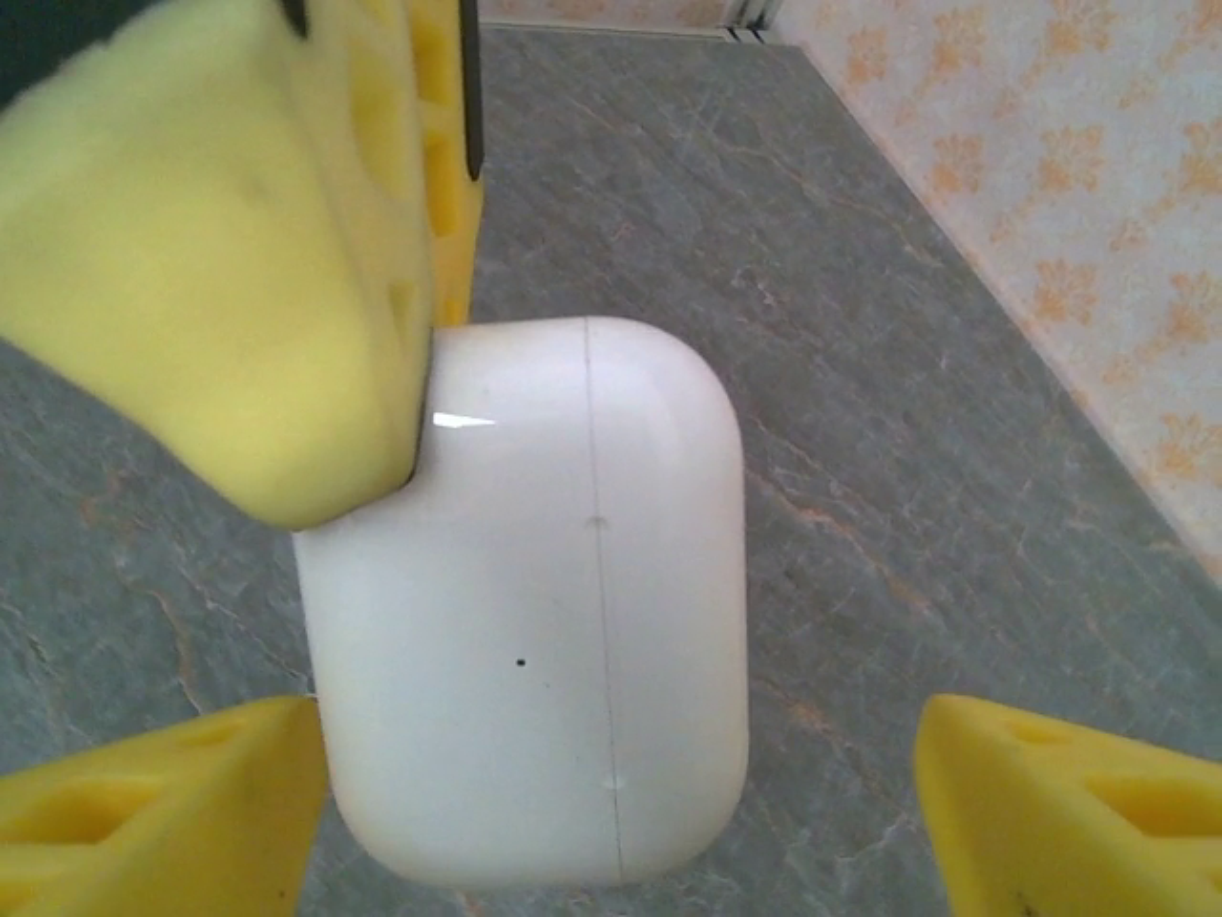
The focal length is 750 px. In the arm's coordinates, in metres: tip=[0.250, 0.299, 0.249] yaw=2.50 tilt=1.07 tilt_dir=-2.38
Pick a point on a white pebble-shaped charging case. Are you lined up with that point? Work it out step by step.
White pebble-shaped charging case: at (527, 621)
Spot straight below the gripper: (621, 733)
Error right in the picture ≈ -0.018 m
Error up in the picture ≈ 0.003 m
Picture right, in the arm's axes = (cos(yaw), sin(yaw)) = (cos(2.50), sin(2.50)) = (-0.801, 0.598)
Picture up, in the arm's axes = (-sin(yaw), cos(yaw)) = (-0.598, -0.801)
Move = error right × picture right + error up × picture up = -0.018 × (-0.801, 0.598) + 0.003 × (-0.598, -0.801) = (0.013, -0.013) m
Goal = tip + move = (0.250, 0.299) + (0.013, -0.013) = (0.263, 0.286) m
Distance to move = √(0.013² + (-0.013)²) = 0.018 m
Lined up (within 0.02 m)? 0.018 < 0.02, so yes
